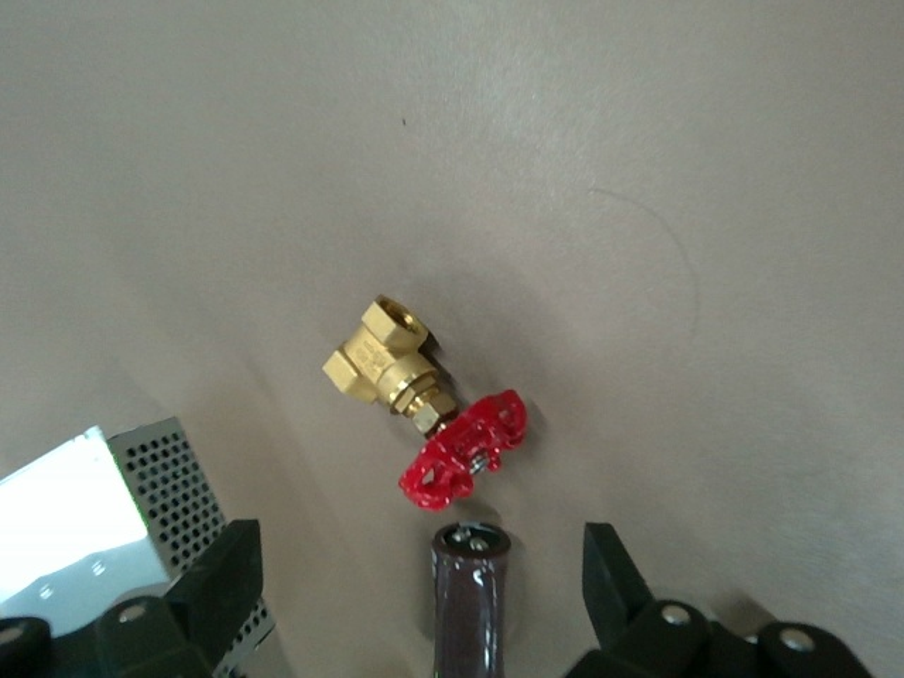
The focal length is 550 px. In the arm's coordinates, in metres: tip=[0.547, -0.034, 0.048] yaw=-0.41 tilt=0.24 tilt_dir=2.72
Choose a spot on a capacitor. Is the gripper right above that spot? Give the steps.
Capacitor: at (469, 601)
Spot straight below the gripper: (443, 519)
Error right in the image ≈ 0.006 m
Error up in the image ≈ -0.036 m
Image right, in the arm's axes = (cos(yaw), sin(yaw)) = (cos(-0.41), sin(-0.41)) = (0.917, -0.399)
Image up, in the arm's axes = (-sin(yaw), cos(yaw)) = (0.399, 0.917)
Move = error right · image right + error up · image up = 0.006 · (0.917, -0.399) + (-0.036) · (0.399, 0.917) = (-0.009, -0.035) m
New position = tip + move = (0.547, -0.034) + (-0.009, -0.035) = (0.538, -0.069) m
Distance to move = √((-0.009)² + (-0.035)²) = 0.036 m
Lined up (within 0.02 m)? 0.036 ≥ 0.02, so no
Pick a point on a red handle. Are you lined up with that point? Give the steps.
Red handle: at (449, 459)
Spot straight below the gripper: (443, 519)
Error right in the image ≈ 0.007 m
Error up in the image ≈ 0.026 m
Image right, in the arm's axes = (cos(yaw), sin(yaw)) = (cos(-0.41), sin(-0.41)) = (0.917, -0.399)
Image up, in the arm's axes = (-sin(yaw), cos(yaw)) = (0.399, 0.917)
Move = error right · image right + error up · image up = 0.007 · (0.917, -0.399) + 0.026 · (0.399, 0.917) = (0.017, 0.021) m
New position = tip + move = (0.547, -0.034) + (0.017, 0.021) = (0.564, -0.013) m
Distance to move = √(0.017² + 0.021²) = 0.027 m
Lined up (within 0.02 m)? 0.027 ≥ 0.02, so no
